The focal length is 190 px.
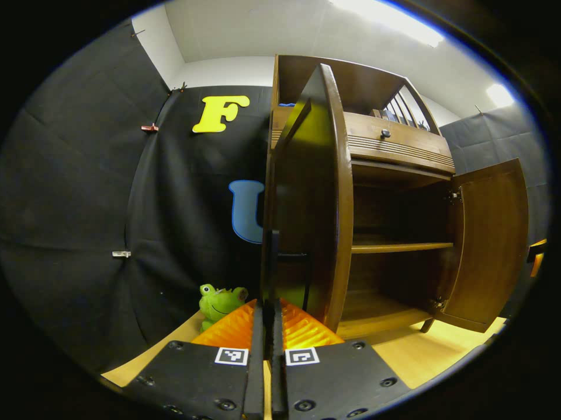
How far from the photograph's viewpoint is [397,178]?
1.557 feet

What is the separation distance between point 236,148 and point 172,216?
478 millimetres

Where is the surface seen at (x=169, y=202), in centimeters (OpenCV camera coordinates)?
(-50.9, -4.3, 75.0)

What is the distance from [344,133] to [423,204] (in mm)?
639

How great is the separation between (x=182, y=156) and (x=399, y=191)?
1013 millimetres

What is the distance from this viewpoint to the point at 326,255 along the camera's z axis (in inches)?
4.67

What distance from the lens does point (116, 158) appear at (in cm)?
55.3

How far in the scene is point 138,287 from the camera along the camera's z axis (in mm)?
628

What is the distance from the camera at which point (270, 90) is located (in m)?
0.961

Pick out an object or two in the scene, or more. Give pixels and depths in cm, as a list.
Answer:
- green frog plush (218,303): 41.9 cm

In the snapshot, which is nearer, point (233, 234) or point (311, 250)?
point (311, 250)

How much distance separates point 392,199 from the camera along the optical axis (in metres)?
0.710

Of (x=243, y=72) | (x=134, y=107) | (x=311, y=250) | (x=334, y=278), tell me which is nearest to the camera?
(x=334, y=278)

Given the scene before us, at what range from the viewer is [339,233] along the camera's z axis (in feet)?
0.362

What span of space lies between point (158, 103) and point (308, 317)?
1.285m

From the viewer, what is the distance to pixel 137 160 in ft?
2.267

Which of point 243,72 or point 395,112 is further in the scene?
point 243,72

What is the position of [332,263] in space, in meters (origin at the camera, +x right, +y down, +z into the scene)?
(0.033, 0.038, 0.110)
